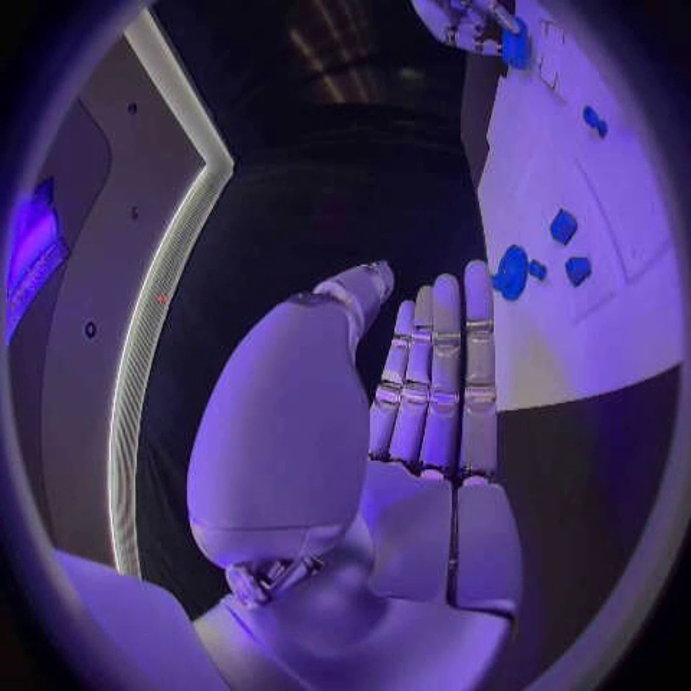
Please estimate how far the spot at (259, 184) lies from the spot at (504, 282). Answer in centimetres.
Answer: Approximately 154.0 cm.
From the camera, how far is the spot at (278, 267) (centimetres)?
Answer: Estimated at 88.4 cm.
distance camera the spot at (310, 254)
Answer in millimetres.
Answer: Roughly 860 mm.
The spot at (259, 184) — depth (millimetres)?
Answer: Looks like 1163 mm.
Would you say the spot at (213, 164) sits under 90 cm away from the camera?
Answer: No.
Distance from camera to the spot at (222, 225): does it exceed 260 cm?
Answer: No.
